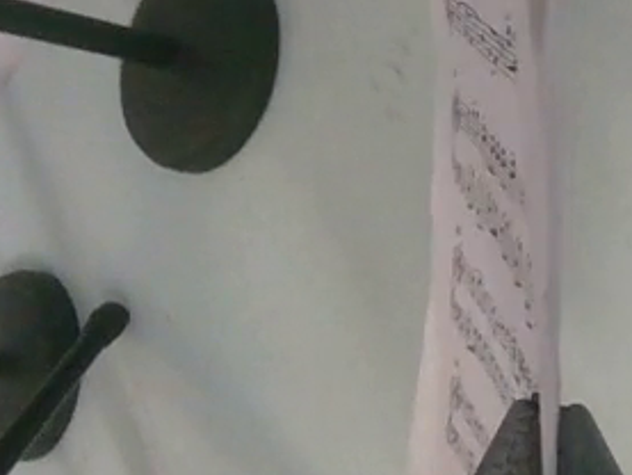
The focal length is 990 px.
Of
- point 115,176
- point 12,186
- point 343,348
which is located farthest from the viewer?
point 12,186

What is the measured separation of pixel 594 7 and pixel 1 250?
451 mm

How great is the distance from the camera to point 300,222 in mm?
476

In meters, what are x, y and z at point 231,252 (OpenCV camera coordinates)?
(-0.039, 0.008, 0.511)

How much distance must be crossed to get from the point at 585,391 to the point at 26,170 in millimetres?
437

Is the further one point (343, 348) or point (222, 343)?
point (222, 343)

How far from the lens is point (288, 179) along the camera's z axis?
0.48 meters

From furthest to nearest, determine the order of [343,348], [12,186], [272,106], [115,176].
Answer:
[12,186], [115,176], [272,106], [343,348]

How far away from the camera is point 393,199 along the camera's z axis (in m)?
0.43

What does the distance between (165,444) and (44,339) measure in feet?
0.38

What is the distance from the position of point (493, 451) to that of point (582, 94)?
270mm

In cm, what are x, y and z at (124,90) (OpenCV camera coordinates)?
(-9.8, -7.8, 57.5)

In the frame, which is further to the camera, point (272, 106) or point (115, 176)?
point (115, 176)

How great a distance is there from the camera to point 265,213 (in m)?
0.49

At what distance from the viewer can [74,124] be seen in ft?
2.09

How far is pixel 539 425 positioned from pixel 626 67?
255mm

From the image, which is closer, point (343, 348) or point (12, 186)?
point (343, 348)

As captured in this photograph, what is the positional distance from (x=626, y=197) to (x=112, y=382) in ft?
1.10

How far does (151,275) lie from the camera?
561mm

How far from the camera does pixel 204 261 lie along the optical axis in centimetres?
52.7

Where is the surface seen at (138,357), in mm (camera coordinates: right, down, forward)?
(-92, 65, 562)

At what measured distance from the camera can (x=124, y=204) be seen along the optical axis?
0.59 metres

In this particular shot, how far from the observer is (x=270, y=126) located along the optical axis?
49.9 cm
